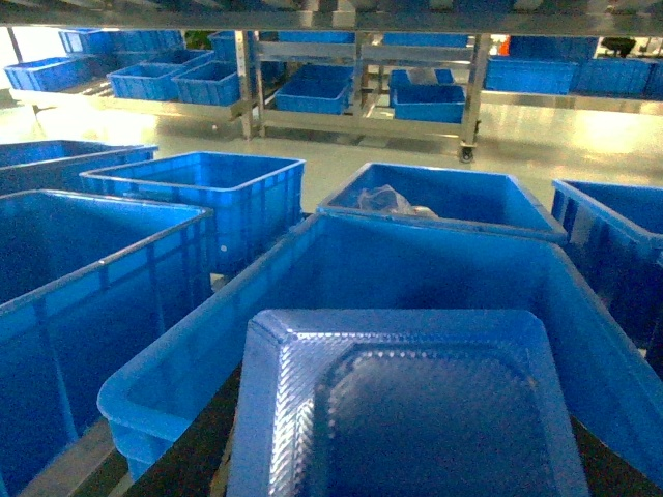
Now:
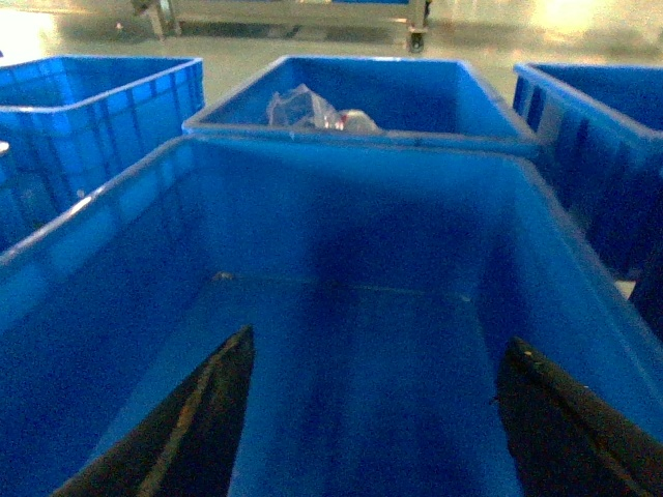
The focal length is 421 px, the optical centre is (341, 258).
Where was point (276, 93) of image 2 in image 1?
[363, 189]
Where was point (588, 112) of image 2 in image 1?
[608, 218]
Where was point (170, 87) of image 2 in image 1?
[284, 179]
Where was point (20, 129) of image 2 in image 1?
[197, 201]
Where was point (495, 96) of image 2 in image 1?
[536, 202]
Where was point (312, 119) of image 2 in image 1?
[393, 209]
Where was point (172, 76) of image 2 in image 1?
[286, 171]
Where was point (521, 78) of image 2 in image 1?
[558, 191]
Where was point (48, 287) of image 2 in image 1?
[267, 287]
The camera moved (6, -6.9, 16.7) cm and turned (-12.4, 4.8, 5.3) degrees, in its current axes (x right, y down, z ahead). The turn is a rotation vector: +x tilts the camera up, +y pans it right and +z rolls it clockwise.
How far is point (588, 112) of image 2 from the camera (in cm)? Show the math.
Same point in image 1: (608, 218)
Lens distortion: small
With the camera's turn undone = (608, 218) rotated by (12.4, -4.8, -5.3) degrees = (564, 104)
Parallax in x = 564 - 588 = -24 px
Pixels from centre = 564 - 341 = 223 px
Depth = (focal length · move right - pixels from centre · move ahead) / parallax = (421 · 6 - 223 · 16.7) / (-24) = (2526 - 3724.1) / (-24) = -1198.1 / (-24) = 49.9 cm
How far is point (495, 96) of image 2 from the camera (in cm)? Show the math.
Same point in image 1: (536, 202)
Lens distortion: small
With the camera's turn undone = (536, 202) rotated by (12.4, -4.8, -5.3) degrees = (494, 92)
Parallax in y = 92 - 96 = -4 px, too small to triangulate
Depth ≈ 55.0 cm
